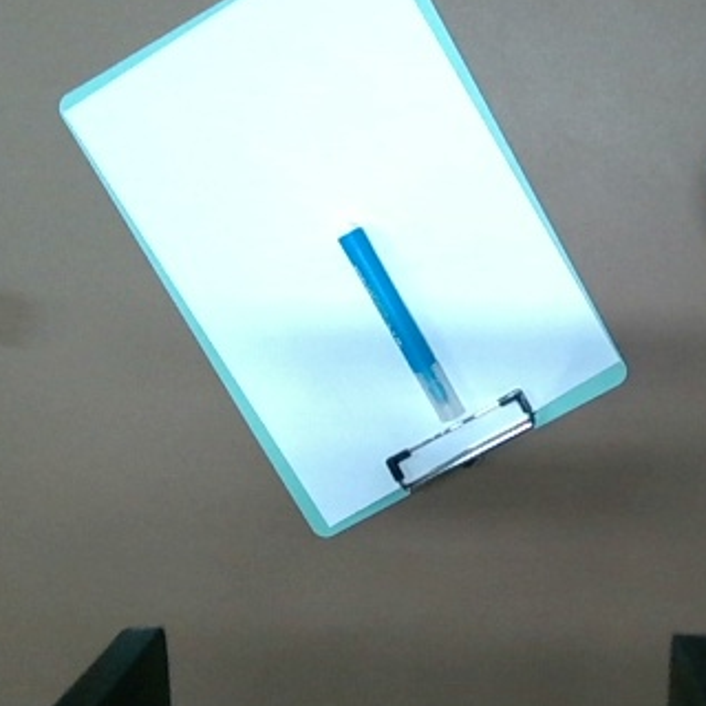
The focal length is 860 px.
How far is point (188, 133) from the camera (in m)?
0.502
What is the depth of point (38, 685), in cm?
56.4
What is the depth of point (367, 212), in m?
0.508
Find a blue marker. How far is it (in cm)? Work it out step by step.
Pixel: (358, 248)
Opposite edges: (349, 232), (454, 418)
Size in the image = √((454 - 349)² + (418 - 232)²) = 214 px
True size ≈ 12.9 cm
Depth = focal length · true size / size in the image = 860 · 12.9 / 214 = 51.8 cm
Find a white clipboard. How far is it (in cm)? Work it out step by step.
Pixel: (314, 109)
Opposite edges: (217, 4), (474, 454)
Size in the image = √((474 - 217)² + (454 - 4)²) = 518 px
True size ≈ 30.5 cm
Depth = focal length · true size / size in the image = 860 · 30.5 / 518 = 50.6 cm
